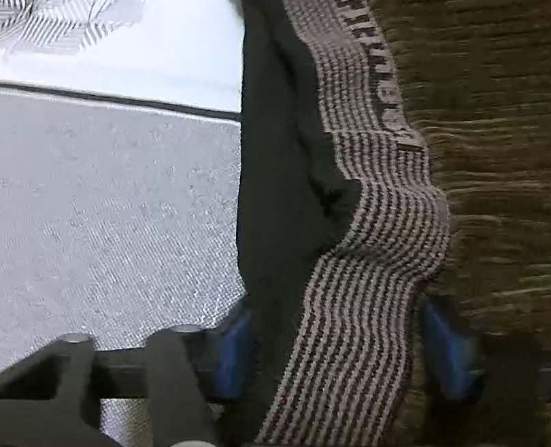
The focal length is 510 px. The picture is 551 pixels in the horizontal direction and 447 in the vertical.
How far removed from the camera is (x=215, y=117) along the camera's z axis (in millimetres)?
211

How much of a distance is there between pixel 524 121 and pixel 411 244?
0.080 m

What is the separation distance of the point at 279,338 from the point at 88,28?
0.189 meters

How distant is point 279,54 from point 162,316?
0.113m

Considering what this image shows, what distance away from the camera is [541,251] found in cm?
16.4

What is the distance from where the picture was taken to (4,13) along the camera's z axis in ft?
0.814

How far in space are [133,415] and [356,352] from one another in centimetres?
7.3

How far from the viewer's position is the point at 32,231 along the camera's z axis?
0.620 ft

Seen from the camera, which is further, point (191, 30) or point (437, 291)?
point (191, 30)

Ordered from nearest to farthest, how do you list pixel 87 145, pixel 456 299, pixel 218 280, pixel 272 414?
pixel 272 414 < pixel 456 299 < pixel 218 280 < pixel 87 145

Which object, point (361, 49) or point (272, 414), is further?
point (361, 49)

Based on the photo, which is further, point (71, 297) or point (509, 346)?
point (71, 297)

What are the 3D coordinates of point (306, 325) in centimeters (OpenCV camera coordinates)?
(0.9, 3.0, 14.7)

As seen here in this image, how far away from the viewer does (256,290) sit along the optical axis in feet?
0.543

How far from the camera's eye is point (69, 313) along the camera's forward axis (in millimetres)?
174

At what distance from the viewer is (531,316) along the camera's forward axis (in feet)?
0.493

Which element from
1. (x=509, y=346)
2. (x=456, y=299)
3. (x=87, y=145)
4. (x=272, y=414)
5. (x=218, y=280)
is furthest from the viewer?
(x=87, y=145)

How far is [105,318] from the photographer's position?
6.83 inches

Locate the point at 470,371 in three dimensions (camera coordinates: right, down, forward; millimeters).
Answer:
(36, 29, 89)

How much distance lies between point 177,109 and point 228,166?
0.038 m

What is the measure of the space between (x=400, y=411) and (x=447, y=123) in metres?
0.114

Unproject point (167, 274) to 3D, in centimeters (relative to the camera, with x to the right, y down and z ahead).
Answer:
(-3.9, 1.9, 18.1)

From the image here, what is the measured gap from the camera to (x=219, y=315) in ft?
0.568
